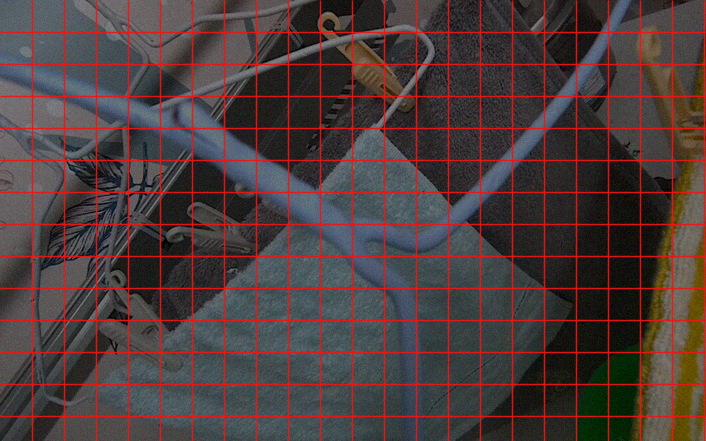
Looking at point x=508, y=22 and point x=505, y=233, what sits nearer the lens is point x=508, y=22.
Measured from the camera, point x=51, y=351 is 45.5 cm away.
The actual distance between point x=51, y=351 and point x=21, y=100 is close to 24.2 cm.
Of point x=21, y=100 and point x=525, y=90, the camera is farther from point x=21, y=100.
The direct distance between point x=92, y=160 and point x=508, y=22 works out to 46.6 cm.
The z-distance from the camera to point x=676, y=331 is 12.7 cm.
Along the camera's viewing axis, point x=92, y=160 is 51.5 cm out.
